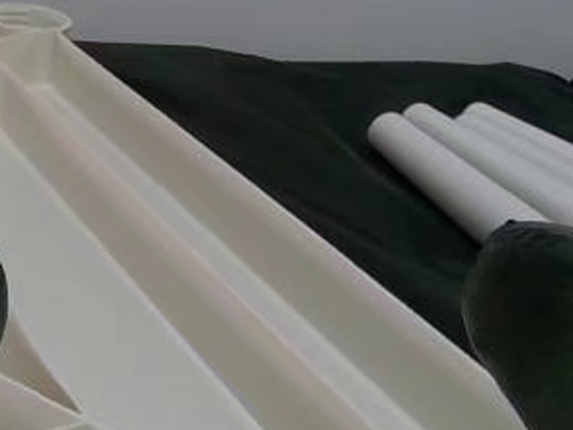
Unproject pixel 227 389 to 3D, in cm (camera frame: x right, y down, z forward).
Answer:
(-1.7, 5.1, 23.0)

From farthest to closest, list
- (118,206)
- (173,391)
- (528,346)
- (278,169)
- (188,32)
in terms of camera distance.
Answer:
1. (188,32)
2. (278,169)
3. (118,206)
4. (173,391)
5. (528,346)

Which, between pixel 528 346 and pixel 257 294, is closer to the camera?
pixel 528 346

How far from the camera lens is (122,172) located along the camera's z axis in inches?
12.57

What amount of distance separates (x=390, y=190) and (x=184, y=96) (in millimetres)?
131

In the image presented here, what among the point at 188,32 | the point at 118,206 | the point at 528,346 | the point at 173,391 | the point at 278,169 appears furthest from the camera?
the point at 188,32

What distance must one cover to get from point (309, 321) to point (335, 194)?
133 mm

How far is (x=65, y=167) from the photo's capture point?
0.315 m

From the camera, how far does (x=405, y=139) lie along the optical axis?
433mm

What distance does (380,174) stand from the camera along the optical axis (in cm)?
41.4

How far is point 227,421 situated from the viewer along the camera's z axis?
8.51 inches

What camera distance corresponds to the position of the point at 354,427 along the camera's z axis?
0.704 feet

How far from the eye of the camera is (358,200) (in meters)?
0.381

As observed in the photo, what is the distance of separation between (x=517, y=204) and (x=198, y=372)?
21.4 cm

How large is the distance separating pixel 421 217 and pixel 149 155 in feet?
0.434

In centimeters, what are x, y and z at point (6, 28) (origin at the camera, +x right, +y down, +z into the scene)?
(-14.3, -9.6, 39.4)

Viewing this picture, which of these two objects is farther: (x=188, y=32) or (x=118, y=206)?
(x=188, y=32)

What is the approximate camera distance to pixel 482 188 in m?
0.399

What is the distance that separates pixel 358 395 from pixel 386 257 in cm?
11.2

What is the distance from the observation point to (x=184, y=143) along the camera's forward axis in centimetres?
32.0

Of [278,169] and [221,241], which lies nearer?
[221,241]

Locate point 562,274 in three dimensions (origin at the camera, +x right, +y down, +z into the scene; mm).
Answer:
(28, 6, 87)

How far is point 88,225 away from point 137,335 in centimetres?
6.5
